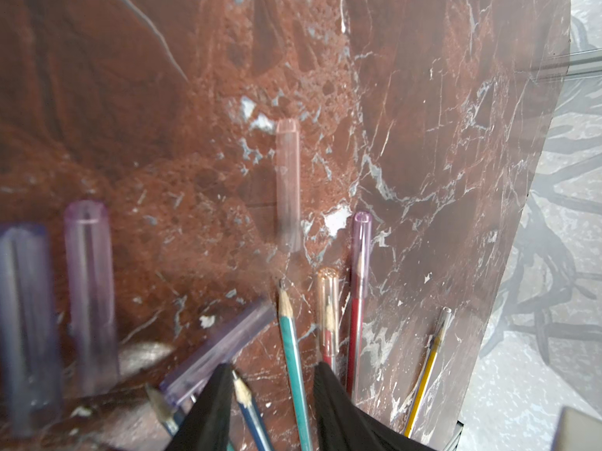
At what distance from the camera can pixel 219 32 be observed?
7.6cm

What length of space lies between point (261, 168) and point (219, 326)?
2.33 inches

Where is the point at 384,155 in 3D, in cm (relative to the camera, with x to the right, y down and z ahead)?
(4.6, -3.8, 15.7)

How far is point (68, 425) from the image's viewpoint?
0.218 feet

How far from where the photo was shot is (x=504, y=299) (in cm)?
61.0

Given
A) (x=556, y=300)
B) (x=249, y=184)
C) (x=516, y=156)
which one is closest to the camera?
(x=249, y=184)

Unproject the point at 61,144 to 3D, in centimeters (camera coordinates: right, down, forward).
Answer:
(-5.6, -1.8, 5.5)

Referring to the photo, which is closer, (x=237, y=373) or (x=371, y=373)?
(x=237, y=373)

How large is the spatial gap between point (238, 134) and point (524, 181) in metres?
0.568

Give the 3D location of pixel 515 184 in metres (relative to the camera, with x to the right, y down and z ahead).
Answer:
(0.326, -0.059, 0.446)

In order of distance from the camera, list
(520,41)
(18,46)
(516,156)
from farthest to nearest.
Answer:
(516,156) → (520,41) → (18,46)

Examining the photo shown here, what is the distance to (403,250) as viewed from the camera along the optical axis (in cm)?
20.3

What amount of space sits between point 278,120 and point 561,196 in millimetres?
704

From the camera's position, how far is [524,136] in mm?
412

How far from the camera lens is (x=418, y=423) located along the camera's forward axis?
1.156 ft

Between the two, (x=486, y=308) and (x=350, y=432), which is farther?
(x=486, y=308)

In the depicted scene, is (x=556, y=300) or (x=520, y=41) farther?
(x=556, y=300)

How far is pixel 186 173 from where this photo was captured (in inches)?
3.05

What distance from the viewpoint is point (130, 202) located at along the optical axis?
0.068 m

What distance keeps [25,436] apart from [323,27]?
0.155 meters

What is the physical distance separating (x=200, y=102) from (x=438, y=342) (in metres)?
0.328

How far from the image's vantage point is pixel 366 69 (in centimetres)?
13.0

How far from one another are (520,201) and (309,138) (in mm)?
548
